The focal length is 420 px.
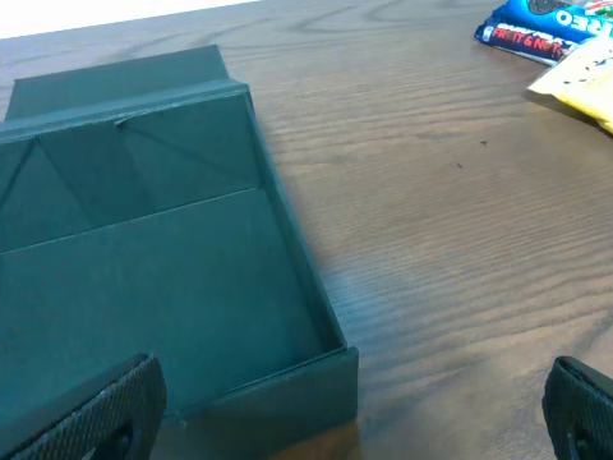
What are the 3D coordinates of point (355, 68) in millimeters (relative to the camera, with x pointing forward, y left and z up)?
(419, -51, 165)

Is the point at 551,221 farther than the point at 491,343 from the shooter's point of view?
Yes

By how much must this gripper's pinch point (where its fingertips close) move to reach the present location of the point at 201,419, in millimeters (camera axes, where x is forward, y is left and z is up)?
(55, 46, -33)

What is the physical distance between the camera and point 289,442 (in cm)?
19.4

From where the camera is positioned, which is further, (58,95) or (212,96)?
(58,95)

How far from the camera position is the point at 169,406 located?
8.43 inches

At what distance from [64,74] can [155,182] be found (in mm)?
253

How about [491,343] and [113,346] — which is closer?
[491,343]

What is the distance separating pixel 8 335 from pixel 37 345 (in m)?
0.021

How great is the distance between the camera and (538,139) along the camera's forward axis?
12.84 inches

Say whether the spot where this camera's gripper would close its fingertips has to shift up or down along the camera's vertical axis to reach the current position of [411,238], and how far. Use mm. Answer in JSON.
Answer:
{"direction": "up", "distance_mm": 28}

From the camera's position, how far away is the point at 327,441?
0.641ft

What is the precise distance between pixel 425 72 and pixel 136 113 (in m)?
0.285

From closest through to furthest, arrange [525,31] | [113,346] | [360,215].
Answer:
[113,346] → [360,215] → [525,31]

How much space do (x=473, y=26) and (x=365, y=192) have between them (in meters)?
0.309

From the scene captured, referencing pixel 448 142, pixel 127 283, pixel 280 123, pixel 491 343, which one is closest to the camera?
pixel 491 343

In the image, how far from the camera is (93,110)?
9.86 inches

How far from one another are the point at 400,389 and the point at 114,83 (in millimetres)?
393

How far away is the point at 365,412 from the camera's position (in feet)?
0.662

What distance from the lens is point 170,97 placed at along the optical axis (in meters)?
0.252

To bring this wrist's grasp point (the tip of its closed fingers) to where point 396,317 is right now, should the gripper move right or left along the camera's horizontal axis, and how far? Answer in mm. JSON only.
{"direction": "right", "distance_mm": 43}

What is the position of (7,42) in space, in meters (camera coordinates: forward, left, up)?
(0.505, 0.337, 0.212)

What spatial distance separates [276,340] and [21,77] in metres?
0.408

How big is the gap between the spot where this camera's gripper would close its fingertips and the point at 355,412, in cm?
11.2

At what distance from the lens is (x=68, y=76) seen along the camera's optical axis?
0.444 metres

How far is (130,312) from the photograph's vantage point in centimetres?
25.2

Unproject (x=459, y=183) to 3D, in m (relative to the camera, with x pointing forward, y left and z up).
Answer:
(0.300, -0.114, 0.035)
